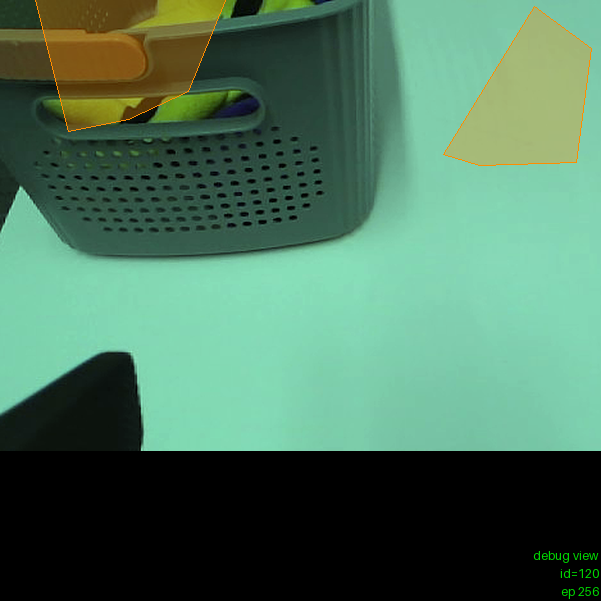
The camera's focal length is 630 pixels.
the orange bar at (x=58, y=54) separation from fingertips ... 25 cm
